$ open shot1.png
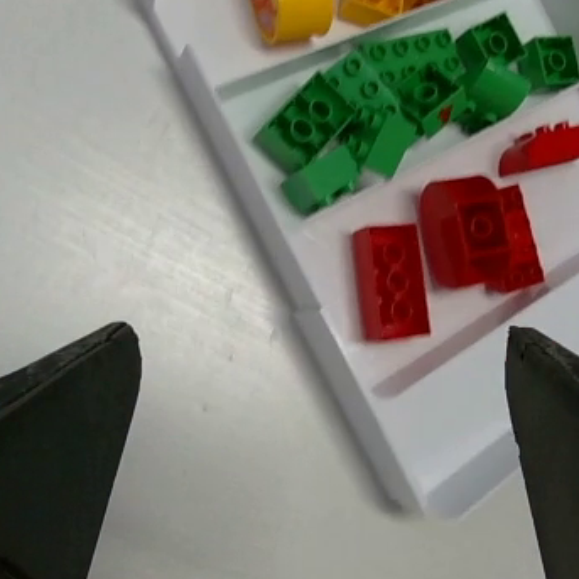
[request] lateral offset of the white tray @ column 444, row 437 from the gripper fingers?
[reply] Right: 6.5 cm.
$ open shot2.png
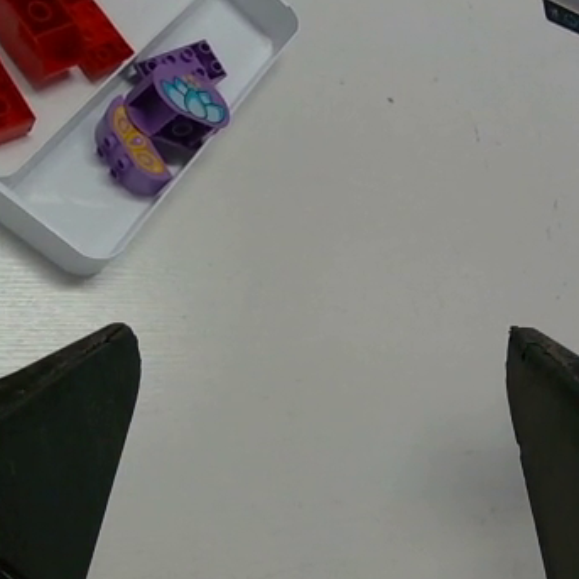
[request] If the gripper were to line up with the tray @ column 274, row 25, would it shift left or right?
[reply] Left.
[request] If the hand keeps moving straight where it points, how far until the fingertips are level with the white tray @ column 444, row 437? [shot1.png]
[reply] 8.9 cm.
